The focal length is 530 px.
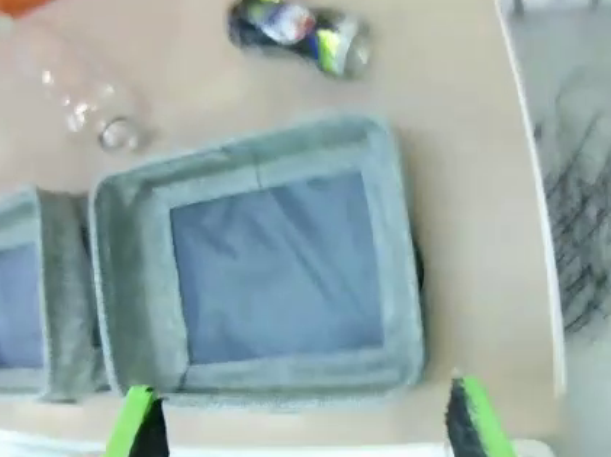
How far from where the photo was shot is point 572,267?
1.166 metres

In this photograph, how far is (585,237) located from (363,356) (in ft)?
3.152

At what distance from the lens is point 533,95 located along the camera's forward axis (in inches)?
47.87

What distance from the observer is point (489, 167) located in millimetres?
429

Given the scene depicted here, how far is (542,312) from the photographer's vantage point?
1.322 ft

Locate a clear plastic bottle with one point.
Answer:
(81,100)

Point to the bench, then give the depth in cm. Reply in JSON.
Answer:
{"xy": [452, 71], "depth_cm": 44.7}

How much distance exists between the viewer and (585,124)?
116.7cm

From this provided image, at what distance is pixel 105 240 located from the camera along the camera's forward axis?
47.4cm

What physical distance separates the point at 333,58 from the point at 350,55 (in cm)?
2.6

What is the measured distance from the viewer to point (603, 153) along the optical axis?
114.8cm

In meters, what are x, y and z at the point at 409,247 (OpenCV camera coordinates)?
(0.073, 0.013, 0.362)

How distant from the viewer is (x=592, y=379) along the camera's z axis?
3.698 feet

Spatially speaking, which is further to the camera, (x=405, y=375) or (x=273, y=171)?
(x=273, y=171)

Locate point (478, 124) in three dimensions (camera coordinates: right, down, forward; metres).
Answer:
(0.151, -0.092, 0.435)

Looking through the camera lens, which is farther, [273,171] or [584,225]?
[584,225]

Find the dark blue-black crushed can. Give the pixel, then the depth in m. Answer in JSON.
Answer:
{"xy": [299, 26], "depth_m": 0.451}

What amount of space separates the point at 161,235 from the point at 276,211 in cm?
12.8

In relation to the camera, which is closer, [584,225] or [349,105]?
[349,105]

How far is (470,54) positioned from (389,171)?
154 mm
